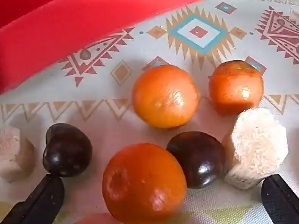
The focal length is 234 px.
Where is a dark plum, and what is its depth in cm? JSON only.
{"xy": [197, 159], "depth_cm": 9.8}
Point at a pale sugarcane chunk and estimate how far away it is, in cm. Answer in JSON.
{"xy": [255, 147], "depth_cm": 10.0}
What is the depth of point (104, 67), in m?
0.163
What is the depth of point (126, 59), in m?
0.168
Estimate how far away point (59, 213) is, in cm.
10.3
